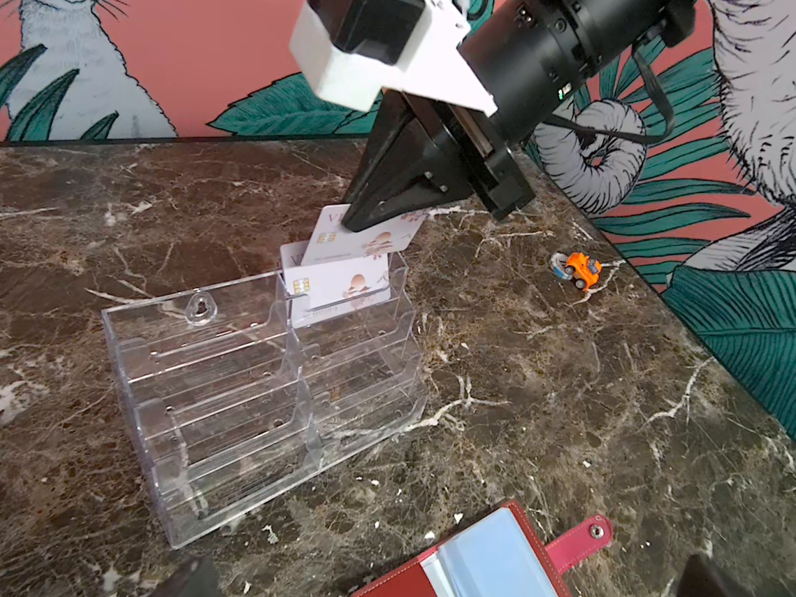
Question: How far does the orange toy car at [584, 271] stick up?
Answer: About 2.8 centimetres

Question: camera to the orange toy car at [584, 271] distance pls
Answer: About 60.9 centimetres

